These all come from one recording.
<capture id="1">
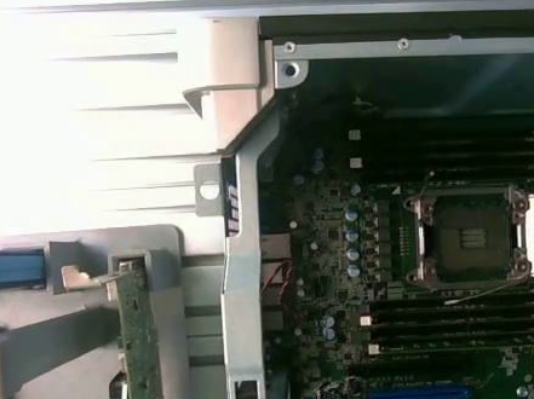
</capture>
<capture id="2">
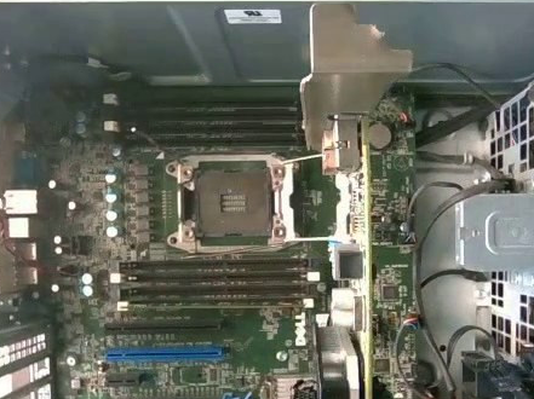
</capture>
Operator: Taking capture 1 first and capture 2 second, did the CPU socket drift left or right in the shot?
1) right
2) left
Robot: 2) left
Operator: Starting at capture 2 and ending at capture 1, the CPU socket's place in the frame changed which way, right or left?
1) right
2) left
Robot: 1) right
